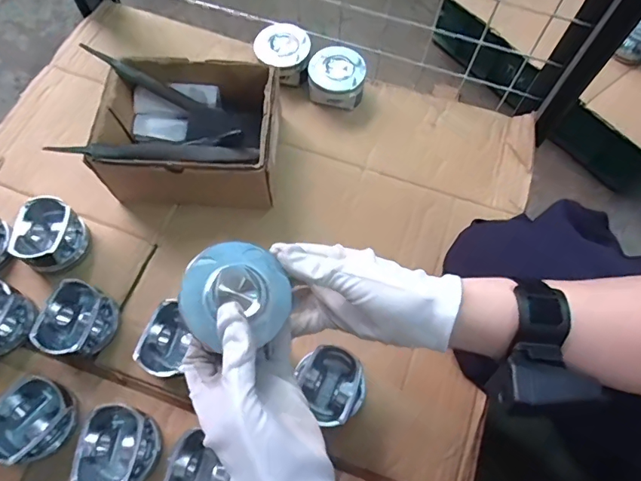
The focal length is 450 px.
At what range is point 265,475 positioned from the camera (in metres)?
0.256

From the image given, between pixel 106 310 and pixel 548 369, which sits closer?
pixel 548 369

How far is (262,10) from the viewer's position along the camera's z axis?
1.992 feet

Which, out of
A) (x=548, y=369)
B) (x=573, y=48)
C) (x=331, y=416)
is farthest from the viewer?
(x=573, y=48)

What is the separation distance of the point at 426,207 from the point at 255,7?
1.155 feet

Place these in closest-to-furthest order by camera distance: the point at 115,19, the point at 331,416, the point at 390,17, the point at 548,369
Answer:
the point at 548,369 < the point at 331,416 < the point at 390,17 < the point at 115,19

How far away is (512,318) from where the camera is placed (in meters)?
0.320

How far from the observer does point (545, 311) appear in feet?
1.034

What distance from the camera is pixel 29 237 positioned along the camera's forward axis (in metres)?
0.506

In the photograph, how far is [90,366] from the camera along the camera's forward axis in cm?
48.8

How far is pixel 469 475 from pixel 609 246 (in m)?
0.267

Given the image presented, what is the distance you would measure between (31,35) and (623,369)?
3.636 ft

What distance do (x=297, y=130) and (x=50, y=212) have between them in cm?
31.5

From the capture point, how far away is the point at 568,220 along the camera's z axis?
0.447m

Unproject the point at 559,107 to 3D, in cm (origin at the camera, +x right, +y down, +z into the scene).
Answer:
(39.8, -22.1, 75.1)

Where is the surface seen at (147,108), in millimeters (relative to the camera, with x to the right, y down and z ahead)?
(-214, -163, 560)

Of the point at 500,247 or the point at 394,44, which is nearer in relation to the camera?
the point at 500,247

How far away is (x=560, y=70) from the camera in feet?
1.772

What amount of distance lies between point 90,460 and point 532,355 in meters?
0.400

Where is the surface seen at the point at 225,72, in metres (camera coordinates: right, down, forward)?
(-0.115, -0.201, 0.543)

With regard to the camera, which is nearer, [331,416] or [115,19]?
[331,416]

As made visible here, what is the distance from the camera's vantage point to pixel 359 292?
31.8cm

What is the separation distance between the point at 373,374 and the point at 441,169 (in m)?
0.277
